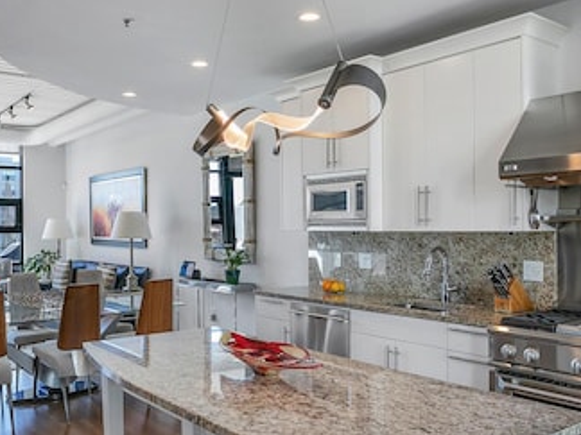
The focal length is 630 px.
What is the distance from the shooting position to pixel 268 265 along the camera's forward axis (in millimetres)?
5858

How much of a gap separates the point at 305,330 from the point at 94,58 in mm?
2404

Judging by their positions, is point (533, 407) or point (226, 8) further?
point (226, 8)

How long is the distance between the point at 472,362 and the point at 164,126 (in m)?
5.27

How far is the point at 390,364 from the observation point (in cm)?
373

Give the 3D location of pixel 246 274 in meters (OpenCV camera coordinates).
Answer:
(-0.43, 0.56, 6.10)

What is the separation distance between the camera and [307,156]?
4.71 m

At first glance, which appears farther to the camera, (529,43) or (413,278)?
(413,278)

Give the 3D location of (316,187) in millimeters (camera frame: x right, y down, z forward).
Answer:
(184, -211, 4618)

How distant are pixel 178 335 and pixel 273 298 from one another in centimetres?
182

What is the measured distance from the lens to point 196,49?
14.1ft

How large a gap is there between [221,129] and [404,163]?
1.92 m

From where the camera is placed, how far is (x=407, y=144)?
406 cm

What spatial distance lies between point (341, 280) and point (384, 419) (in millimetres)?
3313

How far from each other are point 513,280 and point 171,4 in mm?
2444

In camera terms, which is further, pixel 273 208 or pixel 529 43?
pixel 273 208

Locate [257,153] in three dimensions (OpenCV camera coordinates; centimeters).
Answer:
(-32, -59, 601)

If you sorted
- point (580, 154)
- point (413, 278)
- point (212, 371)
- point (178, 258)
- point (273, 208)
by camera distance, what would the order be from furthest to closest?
point (178, 258), point (273, 208), point (413, 278), point (580, 154), point (212, 371)

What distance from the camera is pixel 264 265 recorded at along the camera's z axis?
5.90 metres

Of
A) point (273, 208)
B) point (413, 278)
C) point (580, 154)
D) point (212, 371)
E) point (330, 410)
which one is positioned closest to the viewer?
point (330, 410)

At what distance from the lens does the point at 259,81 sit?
5.22m

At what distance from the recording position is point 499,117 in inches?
140

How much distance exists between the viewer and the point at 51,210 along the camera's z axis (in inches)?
417
